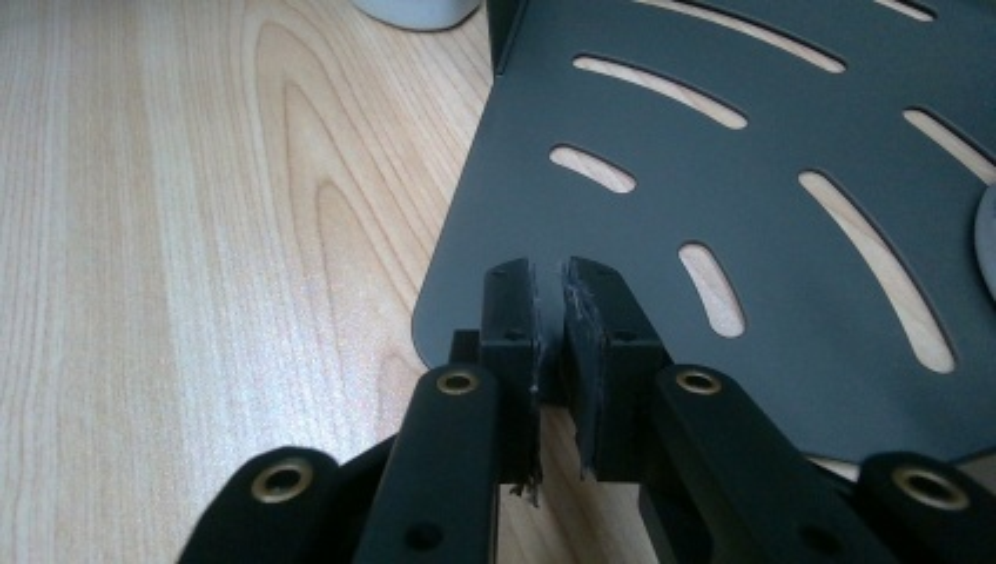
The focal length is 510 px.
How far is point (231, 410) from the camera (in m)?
0.112
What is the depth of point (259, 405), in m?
0.112
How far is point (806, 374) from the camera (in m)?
0.106
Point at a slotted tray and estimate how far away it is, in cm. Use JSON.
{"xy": [820, 358], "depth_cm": 10.7}
